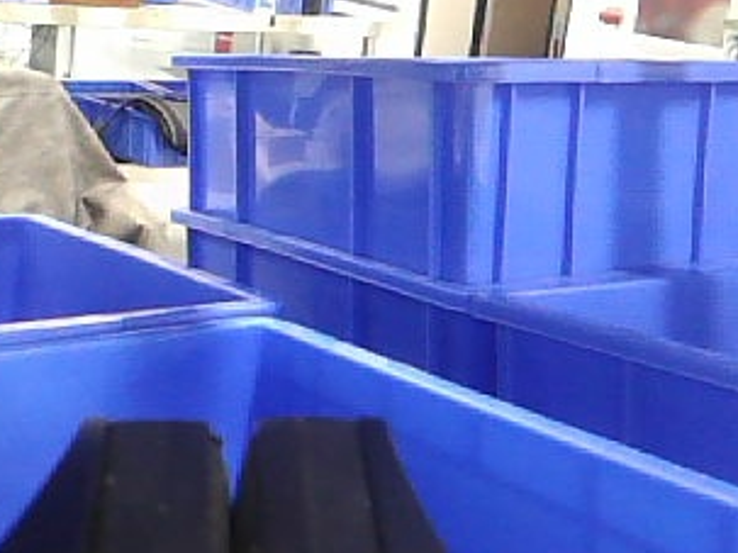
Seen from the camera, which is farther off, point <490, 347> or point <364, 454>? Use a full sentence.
Of point <490, 347> and point <364, 454>, the more distant from the viewpoint is point <490, 347>.
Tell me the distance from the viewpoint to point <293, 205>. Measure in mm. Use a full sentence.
Point <293, 205> appears at a camera distance of 999 millimeters.
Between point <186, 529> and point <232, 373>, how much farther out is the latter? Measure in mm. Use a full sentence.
The range offset of point <232, 373> beyond point <186, 529> is 608 millimeters.
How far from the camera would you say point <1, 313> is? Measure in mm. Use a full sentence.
The depth of point <1, 313> is 1051 millimeters.
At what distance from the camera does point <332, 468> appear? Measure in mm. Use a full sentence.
The camera sees point <332, 468> at a depth of 108 millimeters.
